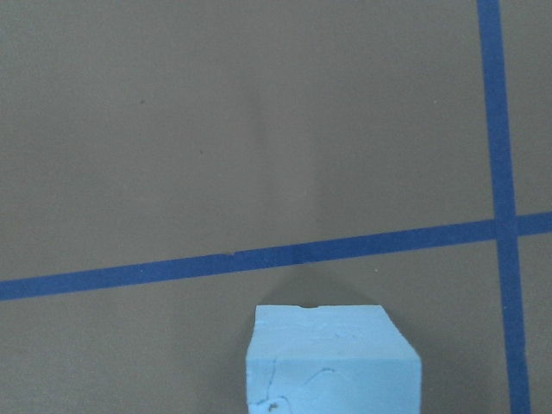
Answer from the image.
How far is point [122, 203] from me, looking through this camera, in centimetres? 19.5 cm
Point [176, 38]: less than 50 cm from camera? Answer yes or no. Yes
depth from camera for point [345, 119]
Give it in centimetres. 18.9 cm
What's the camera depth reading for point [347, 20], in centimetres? 18.4 cm
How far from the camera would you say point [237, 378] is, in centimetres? 20.2 cm
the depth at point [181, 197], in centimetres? 19.4 cm
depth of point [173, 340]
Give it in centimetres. 20.1 cm
